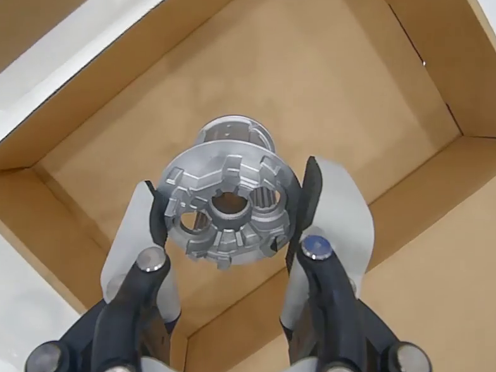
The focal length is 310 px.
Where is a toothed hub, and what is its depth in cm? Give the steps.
Pixel: (234, 192)
Opposite edges: (194, 144), (264, 257)
Apparent size = sqrt((264 - 194)^2 + (257 - 144)^2) = 133 px
Actual size: about 5.0 cm
Depth = focal length * actual size / apparent size = 310 * 5.0 / 133 = 11.7 cm
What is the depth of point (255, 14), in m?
0.237
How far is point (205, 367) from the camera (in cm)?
22.9
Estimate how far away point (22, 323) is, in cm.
27.1
